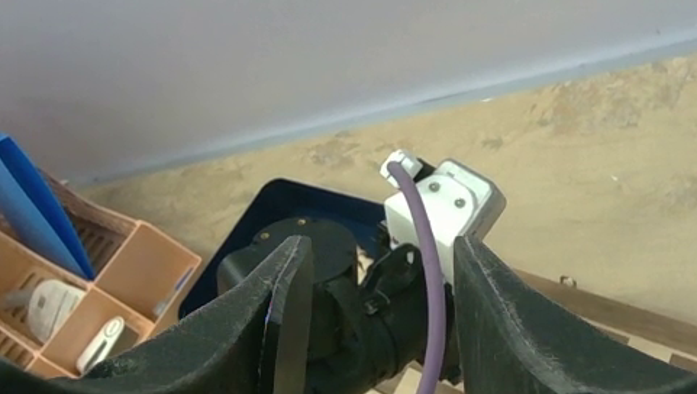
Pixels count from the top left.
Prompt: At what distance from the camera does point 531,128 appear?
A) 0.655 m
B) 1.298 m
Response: A

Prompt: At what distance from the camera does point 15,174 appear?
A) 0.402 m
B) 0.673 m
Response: B

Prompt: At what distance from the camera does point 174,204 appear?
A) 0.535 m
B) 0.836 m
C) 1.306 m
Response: B

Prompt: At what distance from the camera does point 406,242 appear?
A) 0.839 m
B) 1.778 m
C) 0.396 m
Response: C

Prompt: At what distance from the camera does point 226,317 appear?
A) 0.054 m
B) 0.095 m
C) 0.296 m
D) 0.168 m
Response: B

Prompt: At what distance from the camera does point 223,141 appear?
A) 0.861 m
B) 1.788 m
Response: A

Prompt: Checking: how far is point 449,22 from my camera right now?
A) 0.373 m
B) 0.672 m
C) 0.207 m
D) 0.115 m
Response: B

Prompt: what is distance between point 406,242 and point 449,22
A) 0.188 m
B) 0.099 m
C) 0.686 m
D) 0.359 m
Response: D

